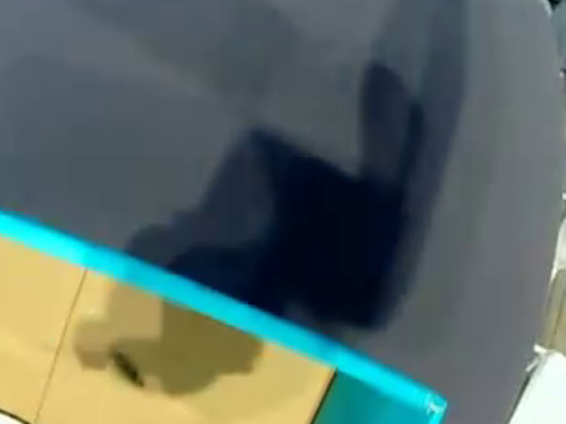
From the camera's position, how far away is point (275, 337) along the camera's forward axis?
0.522 ft

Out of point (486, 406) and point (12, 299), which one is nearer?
point (12, 299)

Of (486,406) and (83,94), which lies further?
(486,406)

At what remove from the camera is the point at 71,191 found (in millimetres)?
277

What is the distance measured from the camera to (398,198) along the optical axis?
13.50 inches

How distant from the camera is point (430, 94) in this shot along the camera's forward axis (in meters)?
0.38

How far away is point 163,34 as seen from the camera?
0.32 m

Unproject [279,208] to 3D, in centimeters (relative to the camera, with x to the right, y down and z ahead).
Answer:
(-0.3, -0.3, 31.4)

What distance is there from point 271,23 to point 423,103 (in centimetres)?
15.8

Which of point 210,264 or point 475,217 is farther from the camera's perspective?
point 475,217

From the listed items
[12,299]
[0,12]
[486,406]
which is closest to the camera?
[12,299]

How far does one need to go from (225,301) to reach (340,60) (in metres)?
0.28

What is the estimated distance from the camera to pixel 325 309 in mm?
310

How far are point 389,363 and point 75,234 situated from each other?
281 mm

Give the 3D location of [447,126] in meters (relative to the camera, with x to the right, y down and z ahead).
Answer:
(0.170, -0.093, 0.373)

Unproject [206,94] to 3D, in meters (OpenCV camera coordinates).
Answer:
(-0.057, -0.099, 0.317)

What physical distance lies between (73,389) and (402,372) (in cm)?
28.0

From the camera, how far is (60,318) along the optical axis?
0.842 ft

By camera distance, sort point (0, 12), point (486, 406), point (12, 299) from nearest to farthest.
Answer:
1. point (12, 299)
2. point (0, 12)
3. point (486, 406)

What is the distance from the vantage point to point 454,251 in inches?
13.83

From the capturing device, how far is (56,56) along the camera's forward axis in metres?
0.29

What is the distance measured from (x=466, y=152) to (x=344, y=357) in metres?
0.30

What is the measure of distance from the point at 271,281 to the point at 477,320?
8.45 inches
